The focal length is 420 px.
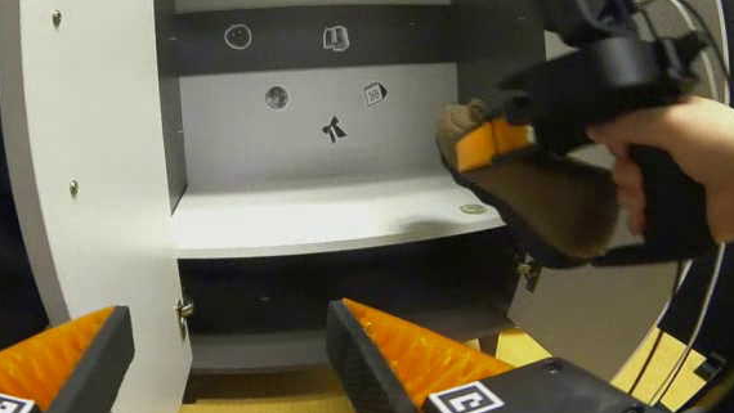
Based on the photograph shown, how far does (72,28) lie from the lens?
0.507 ft

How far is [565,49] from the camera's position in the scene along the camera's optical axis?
1.434ft

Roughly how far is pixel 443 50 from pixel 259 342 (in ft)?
2.019

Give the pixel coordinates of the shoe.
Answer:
(546, 196)

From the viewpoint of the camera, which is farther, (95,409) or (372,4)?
(372,4)

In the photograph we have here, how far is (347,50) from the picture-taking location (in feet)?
2.094

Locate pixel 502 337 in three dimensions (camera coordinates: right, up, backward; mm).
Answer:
(269, -282, -710)

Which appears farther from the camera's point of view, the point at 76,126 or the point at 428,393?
the point at 76,126

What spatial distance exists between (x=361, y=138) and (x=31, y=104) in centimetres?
59.9

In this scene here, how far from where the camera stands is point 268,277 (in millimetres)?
695

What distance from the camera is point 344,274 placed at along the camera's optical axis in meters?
0.719

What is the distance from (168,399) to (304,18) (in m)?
0.635

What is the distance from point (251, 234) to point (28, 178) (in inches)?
12.97

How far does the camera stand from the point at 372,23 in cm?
63.5

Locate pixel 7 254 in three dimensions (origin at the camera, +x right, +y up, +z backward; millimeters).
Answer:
(-810, -188, -697)

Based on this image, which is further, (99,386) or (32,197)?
(32,197)

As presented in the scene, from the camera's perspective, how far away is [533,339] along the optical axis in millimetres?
521

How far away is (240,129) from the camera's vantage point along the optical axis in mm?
631
